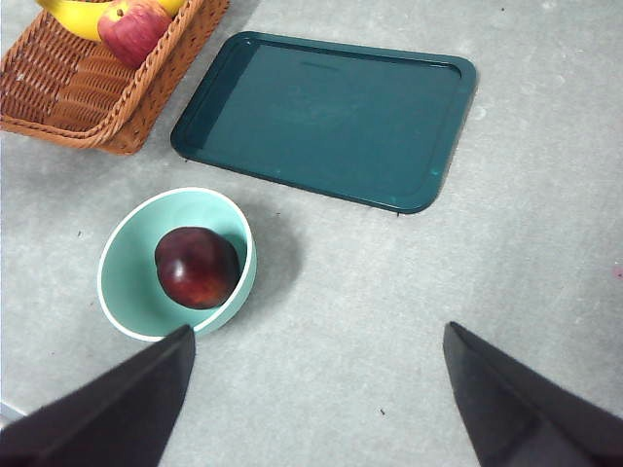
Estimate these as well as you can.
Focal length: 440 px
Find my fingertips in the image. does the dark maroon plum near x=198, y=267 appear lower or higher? higher
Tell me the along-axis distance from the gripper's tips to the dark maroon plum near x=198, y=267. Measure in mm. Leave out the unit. 181
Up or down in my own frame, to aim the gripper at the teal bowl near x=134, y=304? down
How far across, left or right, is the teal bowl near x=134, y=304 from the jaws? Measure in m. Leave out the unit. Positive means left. 0.145
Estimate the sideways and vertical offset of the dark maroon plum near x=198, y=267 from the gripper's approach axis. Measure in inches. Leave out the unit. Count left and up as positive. 3.4, -2.6
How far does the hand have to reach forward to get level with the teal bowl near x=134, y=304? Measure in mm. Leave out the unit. 198
